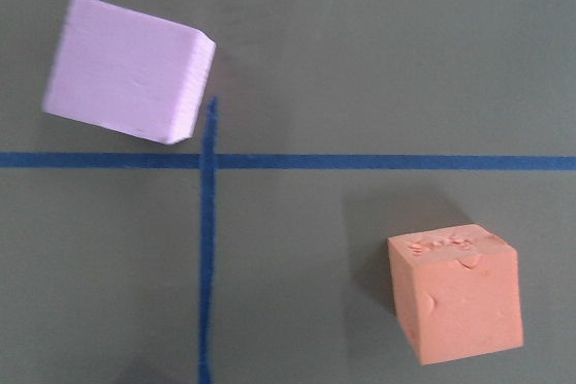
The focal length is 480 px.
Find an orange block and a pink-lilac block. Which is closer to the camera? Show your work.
Orange block: at (456, 293), depth ≈ 26.4 cm
Pink-lilac block: at (129, 68), depth ≈ 23.3 cm
Depths: 23.3 < 26.4
Closer: pink-lilac block
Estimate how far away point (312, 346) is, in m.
0.323
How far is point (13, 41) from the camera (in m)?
0.280
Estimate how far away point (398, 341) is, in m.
0.329
